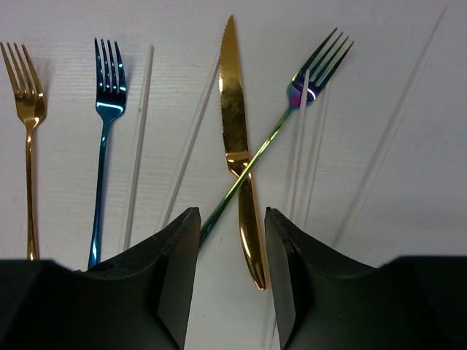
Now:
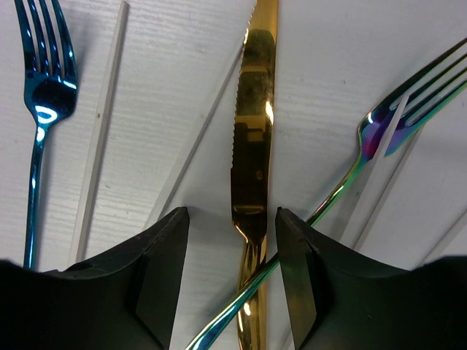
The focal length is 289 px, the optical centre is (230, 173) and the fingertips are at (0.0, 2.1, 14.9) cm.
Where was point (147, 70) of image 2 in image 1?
[166, 80]
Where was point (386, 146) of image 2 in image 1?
[305, 100]
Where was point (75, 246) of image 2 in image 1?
[126, 212]
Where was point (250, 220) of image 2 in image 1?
[239, 163]
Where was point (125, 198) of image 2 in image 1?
[157, 164]
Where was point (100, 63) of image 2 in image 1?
[139, 80]
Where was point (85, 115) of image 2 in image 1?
[131, 111]
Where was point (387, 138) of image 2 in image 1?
[305, 94]
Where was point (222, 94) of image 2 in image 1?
[212, 88]
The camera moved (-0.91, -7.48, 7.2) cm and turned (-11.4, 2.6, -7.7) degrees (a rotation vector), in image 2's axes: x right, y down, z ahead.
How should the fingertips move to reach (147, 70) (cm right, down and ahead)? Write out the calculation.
Same point in image 1: (166, 80)
Lens distortion: small
Corrected for the turn = (166, 80) rotated by (11.4, -2.6, 7.7) degrees = (164, 0)
Parallax in y = 0 − 70 = -70 px
Pixels from centre = 0 − 173 = -173 px
Depth = (focal length × move down − pixels from centre × move ahead) ÷ parallax = (289 × (-7.48) − (-173) × 7.2) ÷ (-70) = (-2161.72 − (-1245.6)) ÷ (-70) = -916.12 ÷ (-70) = 13.1 cm
Right of the camera = (x − centre x) × depth ÷ focal length = (147 − 230) × 13.1 ÷ 289 = -3.8 cm
Down from the camera = (y − centre y) × depth ÷ focal length = (70 − 173) × 13.1 ÷ 289 = -4.7 cm
From the fingertips = (right, down, depth) − fingertips = (-3.8, -4.7, 13.1) − (0.0, 2.1, 14.9) = (-3.8, -6.8, -1.8) cm
If I closed now, would that point be between the fingertips? no
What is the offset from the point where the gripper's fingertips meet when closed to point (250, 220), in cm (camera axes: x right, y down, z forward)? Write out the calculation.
Same point in image 1: (239, 163)
Lens distortion: small
Corrected for the turn = (239, 163) rotated by (11.4, -2.6, 7.7) degrees = (231, 105)
Parallax in y = 105 − 220 = -115 px
Pixels from centre = 105 − 173 = -68 px
Depth = (focal length × move down − pixels from centre × move ahead) ÷ parallax = (289 × (-7.48) − (-68) × 7.2) ÷ (-115) = (-2161.72 − (-489.6)) ÷ (-115) = -1672.12 ÷ (-115) = 14.5 cm
Right of the camera = (x − centre x) × depth ÷ focal length = (250 − 230) × 14.5 ÷ 289 = 1.0 cm
Down from the camera = (y − centre y) × depth ÷ focal length = (220 − 173) × 14.5 ÷ 289 = 2.4 cm
From the fingertips = (right, down, depth) − fingertips = (1.0, 2.4, 14.5) − (0.0, 2.1, 14.9) = (1.0, 0.3, -0.4) cm
If I closed now, would that point be between the fingertips? yes
